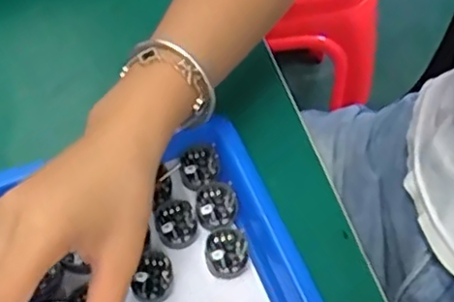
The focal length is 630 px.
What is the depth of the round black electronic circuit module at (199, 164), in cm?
40.5
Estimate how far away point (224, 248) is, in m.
0.368
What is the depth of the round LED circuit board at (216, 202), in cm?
38.9
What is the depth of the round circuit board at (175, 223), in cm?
38.4
